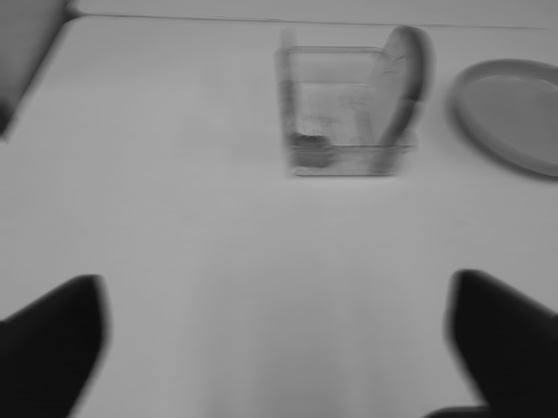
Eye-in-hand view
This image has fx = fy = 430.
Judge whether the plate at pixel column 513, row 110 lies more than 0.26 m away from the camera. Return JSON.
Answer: {"answer": true}
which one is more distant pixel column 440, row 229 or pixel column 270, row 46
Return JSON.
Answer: {"answer": "pixel column 270, row 46"}
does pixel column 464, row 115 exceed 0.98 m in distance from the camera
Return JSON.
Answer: {"answer": false}
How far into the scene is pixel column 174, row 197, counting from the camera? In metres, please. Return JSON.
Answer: {"answer_m": 0.449}
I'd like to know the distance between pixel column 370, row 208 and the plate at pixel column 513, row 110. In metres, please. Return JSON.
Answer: {"answer_m": 0.270}
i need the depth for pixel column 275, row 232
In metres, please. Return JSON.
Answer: {"answer_m": 0.426}
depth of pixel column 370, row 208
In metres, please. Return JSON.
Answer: {"answer_m": 0.454}
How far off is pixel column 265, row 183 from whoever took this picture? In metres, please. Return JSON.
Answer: {"answer_m": 0.469}
